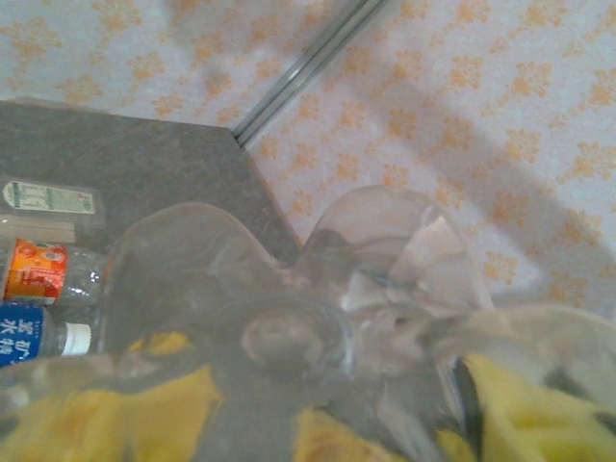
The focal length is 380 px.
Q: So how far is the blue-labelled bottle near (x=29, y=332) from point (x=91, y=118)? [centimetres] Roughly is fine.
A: 35 centimetres
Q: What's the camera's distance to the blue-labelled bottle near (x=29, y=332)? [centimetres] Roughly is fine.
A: 30 centimetres
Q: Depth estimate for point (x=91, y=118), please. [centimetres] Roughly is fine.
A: 54 centimetres
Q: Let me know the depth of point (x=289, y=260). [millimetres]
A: 701 millimetres
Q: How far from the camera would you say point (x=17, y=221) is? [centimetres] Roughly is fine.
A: 35 centimetres
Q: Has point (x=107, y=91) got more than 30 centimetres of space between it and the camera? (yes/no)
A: yes
